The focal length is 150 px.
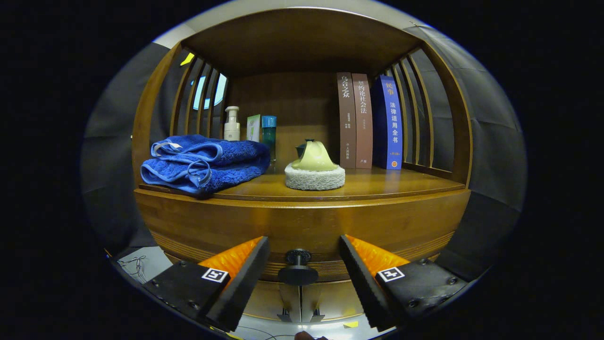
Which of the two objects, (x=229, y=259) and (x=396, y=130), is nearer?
(x=229, y=259)

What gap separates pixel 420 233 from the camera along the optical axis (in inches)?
5.34

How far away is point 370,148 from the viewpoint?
31.4 centimetres

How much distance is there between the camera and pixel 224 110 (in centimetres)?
41.9

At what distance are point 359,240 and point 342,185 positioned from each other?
0.248ft

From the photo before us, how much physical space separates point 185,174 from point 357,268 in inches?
7.50

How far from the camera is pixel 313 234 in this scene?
13.1cm

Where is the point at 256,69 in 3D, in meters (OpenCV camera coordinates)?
(-0.163, -0.409, 0.375)

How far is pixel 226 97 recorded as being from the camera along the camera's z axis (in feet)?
1.347

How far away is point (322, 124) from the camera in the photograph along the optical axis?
0.454m

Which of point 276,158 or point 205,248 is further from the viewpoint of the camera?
point 276,158

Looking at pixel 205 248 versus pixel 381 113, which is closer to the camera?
pixel 205 248

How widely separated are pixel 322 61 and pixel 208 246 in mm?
561

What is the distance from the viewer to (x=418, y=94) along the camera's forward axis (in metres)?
0.238

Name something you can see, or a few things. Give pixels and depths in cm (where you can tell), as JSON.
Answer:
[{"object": "yellow cloth", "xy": [313, 156], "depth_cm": 17.2}, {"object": "brown wooden cabinet", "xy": [188, 226], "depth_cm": 13.0}, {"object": "pump bottle", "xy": [232, 123], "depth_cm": 35.0}, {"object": "tabletop", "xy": [377, 186], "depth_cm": 17.0}, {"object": "blue-capped bottle", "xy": [268, 129], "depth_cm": 35.8}, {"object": "dark round drawer knob", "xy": [298, 269]}]

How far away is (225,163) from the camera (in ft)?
0.544

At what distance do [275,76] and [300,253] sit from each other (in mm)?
566

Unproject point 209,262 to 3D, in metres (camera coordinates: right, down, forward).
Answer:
(-0.069, 0.071, 0.077)
